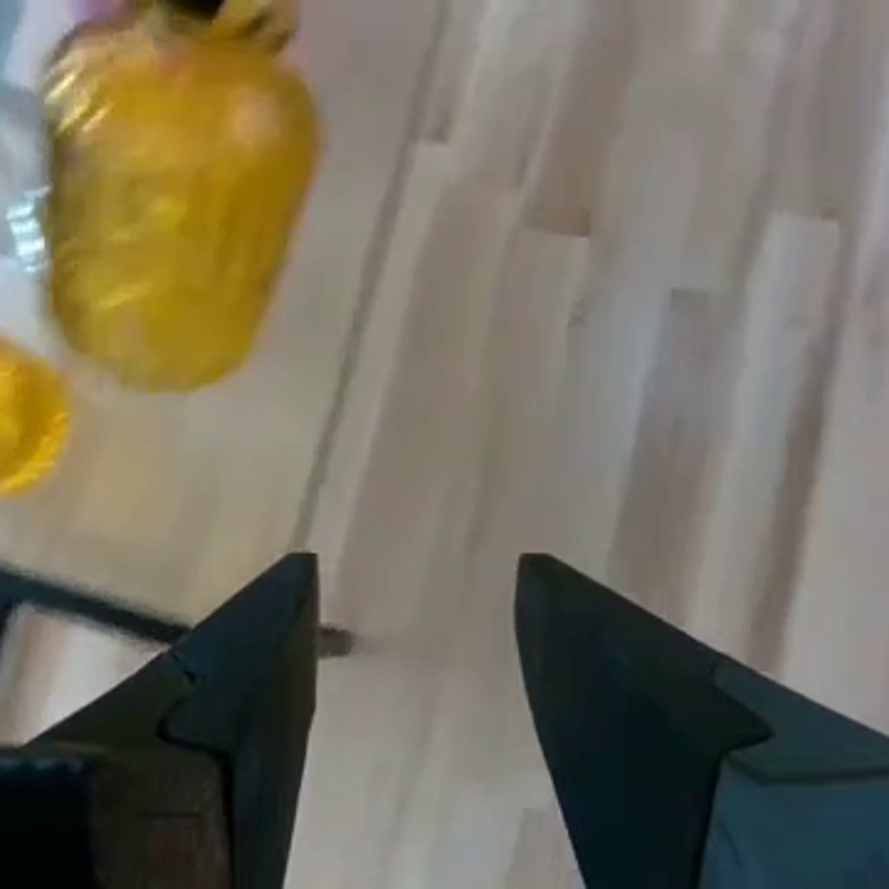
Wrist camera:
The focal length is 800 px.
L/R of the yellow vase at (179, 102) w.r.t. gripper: left
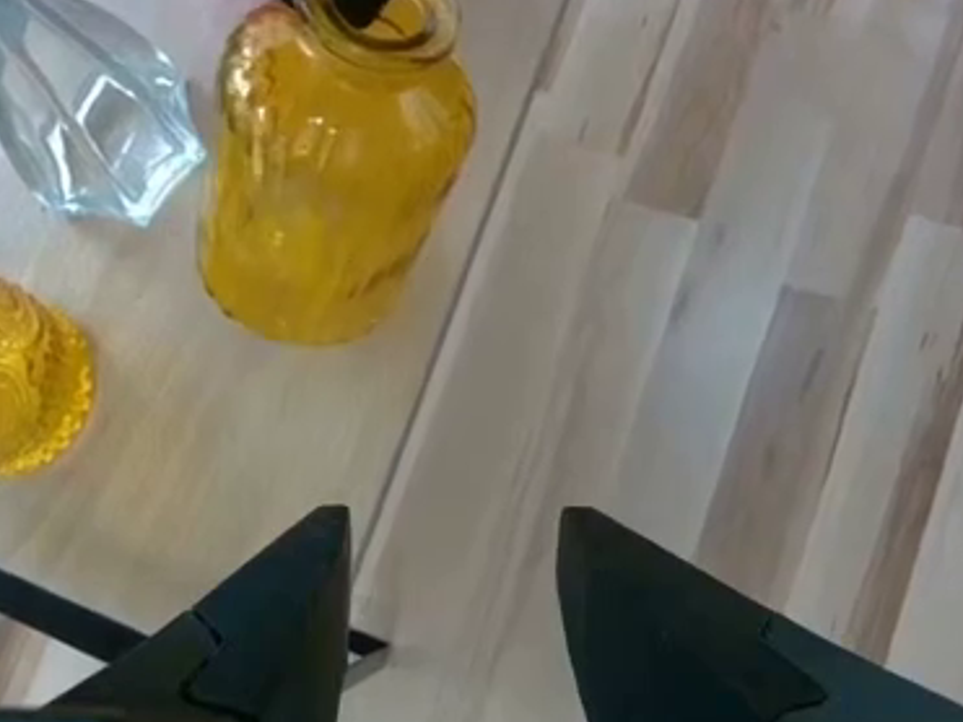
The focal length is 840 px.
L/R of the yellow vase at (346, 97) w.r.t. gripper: left
